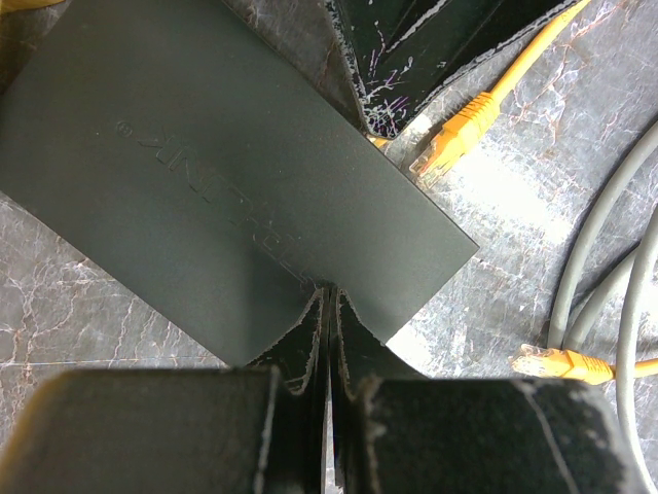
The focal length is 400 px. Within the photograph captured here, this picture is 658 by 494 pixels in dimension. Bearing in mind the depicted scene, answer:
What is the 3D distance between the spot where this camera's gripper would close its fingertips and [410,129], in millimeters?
76

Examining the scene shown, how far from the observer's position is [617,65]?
0.163m

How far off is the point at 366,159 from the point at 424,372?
106mm

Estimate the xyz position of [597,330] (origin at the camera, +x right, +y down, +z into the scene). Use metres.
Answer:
(0.125, 0.039, 0.189)

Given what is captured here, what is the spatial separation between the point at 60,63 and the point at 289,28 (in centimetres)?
8.0

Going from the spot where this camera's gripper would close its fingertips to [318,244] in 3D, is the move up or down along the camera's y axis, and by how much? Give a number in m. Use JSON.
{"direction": "up", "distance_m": 0.020}

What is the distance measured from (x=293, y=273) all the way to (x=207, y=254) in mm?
32

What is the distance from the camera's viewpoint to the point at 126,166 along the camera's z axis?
0.458ft

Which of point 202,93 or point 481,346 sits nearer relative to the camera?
point 202,93

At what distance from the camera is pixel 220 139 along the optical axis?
5.49 inches

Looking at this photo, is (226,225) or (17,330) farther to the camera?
(17,330)

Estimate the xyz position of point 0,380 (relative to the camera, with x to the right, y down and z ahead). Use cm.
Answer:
(-15.2, 6.0, 18.1)

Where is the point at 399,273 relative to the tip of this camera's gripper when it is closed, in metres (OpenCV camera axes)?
(0.026, -0.009, 0.002)

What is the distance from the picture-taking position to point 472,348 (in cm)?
18.8

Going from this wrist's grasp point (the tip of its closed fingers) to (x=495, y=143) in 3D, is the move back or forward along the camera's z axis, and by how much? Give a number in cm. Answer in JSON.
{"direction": "forward", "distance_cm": 1.9}

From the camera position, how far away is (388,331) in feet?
0.513

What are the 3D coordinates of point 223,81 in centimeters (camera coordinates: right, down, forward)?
(-3.8, -5.7, 13.6)

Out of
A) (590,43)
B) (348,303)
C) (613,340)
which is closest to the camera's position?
(348,303)

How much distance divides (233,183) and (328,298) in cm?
5.3

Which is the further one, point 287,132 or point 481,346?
point 481,346

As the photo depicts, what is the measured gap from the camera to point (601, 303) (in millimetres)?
178

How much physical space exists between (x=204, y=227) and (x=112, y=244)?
3.4 centimetres

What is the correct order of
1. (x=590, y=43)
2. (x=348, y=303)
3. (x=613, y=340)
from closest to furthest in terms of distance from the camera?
(x=348, y=303), (x=590, y=43), (x=613, y=340)

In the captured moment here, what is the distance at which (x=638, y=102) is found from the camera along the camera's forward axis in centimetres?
16.7

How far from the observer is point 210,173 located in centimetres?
14.2

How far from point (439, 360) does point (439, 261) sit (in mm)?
62

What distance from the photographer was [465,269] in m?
0.180
